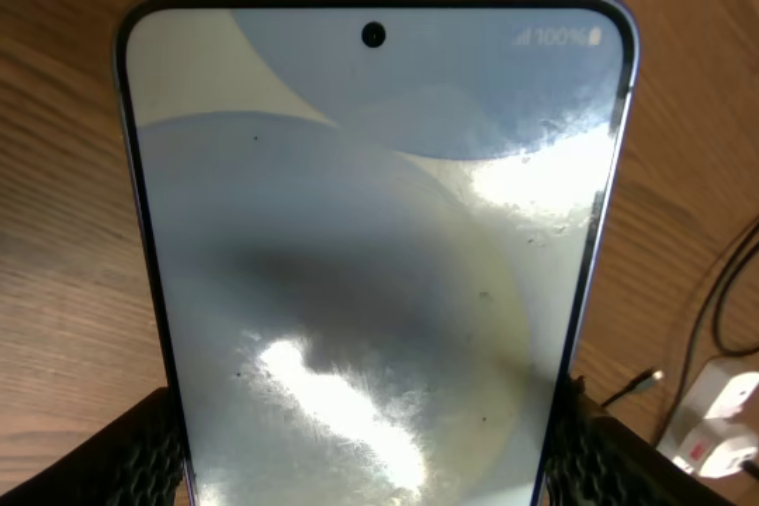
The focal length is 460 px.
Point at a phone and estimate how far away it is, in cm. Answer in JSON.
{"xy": [373, 142], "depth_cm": 7.1}
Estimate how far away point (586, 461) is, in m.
0.07
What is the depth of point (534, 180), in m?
0.07
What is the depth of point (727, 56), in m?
0.27
